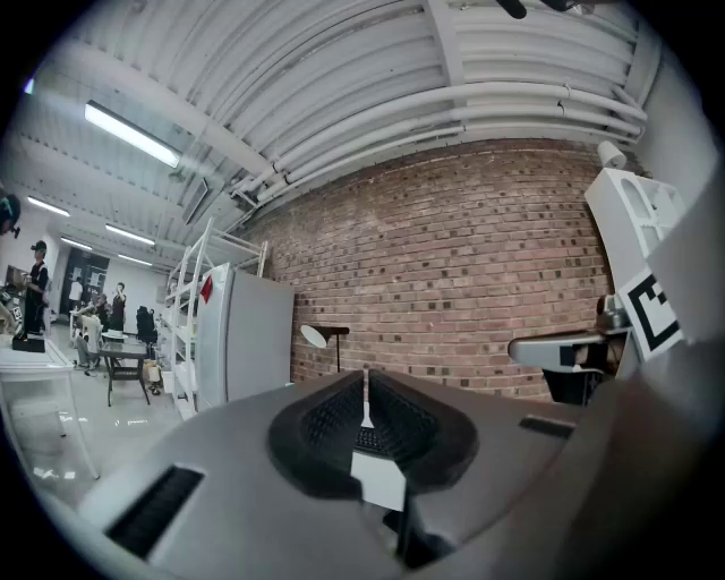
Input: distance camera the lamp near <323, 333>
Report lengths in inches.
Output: Around 31.3in.
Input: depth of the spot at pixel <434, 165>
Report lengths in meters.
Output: Depth: 1.042m.
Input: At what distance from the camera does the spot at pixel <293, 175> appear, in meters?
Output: It's about 1.313m away.
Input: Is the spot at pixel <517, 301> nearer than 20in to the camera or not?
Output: no
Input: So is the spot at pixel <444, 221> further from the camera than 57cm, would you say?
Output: yes
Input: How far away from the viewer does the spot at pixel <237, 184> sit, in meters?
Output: Looks like 1.537m.
